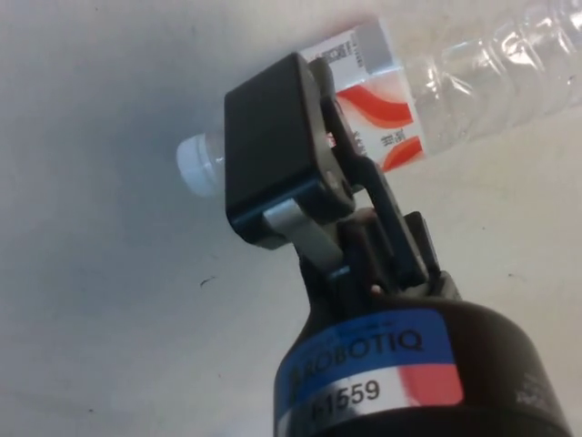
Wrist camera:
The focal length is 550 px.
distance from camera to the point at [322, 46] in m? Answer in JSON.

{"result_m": 0.260}

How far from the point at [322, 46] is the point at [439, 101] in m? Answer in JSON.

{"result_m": 0.061}

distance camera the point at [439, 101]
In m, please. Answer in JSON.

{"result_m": 0.242}

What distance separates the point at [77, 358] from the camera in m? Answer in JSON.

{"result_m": 0.458}

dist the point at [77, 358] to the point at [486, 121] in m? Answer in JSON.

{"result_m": 0.370}

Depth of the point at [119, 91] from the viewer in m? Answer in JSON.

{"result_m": 0.296}

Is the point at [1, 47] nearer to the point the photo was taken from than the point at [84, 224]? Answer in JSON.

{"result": true}

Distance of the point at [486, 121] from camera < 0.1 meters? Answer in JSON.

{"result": false}

